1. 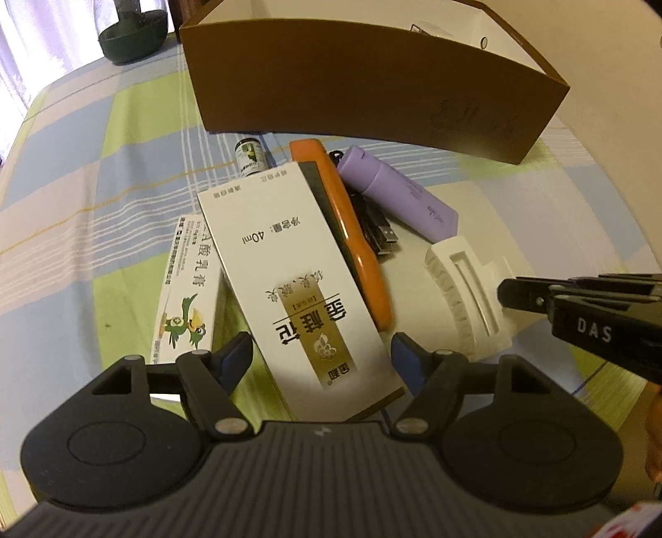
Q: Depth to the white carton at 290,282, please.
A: 0.148 m.
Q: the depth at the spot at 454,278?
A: 0.192 m.
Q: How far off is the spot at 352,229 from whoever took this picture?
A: 0.185 m.
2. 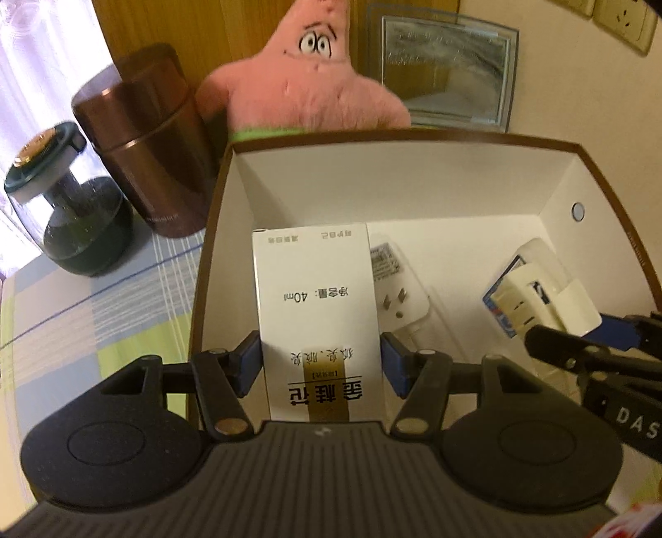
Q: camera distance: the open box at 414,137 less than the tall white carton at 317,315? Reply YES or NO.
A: NO.
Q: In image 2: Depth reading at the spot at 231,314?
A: 0.198 m.
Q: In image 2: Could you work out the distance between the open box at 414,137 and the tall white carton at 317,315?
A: 0.166 m.
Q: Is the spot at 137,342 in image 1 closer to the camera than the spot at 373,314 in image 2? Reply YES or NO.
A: NO.
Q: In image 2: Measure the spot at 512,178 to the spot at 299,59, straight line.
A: 0.241 m.
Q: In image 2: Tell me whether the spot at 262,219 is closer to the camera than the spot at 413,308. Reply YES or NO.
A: NO.
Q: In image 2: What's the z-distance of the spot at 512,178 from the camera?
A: 0.258 m.
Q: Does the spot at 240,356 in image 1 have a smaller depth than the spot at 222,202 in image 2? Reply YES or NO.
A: YES.
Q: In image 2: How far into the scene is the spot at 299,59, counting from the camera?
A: 0.252 m.
